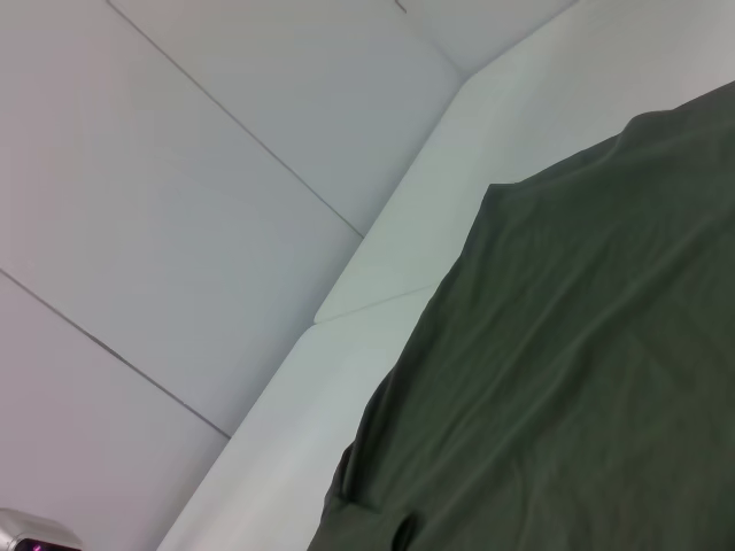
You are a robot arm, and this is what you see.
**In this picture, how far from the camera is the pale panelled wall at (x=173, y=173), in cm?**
102.6

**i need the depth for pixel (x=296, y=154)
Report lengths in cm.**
112.8

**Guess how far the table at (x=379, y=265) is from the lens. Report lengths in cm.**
96.9

